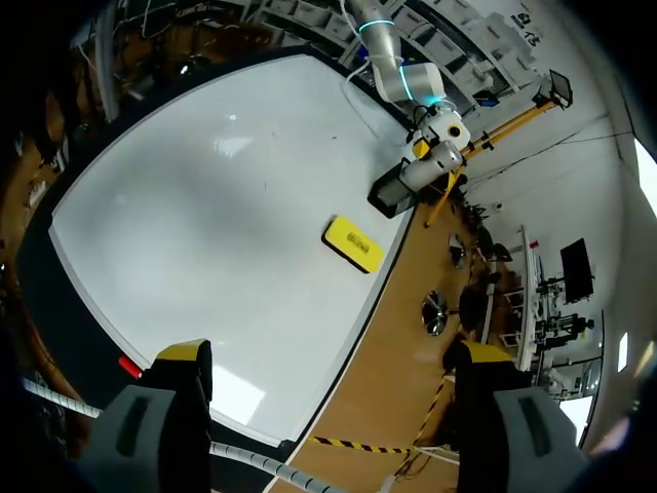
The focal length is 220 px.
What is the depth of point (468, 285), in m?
1.994
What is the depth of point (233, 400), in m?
0.226
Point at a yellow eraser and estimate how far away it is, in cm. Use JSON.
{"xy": [343, 236], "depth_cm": 35.7}
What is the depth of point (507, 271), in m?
2.907
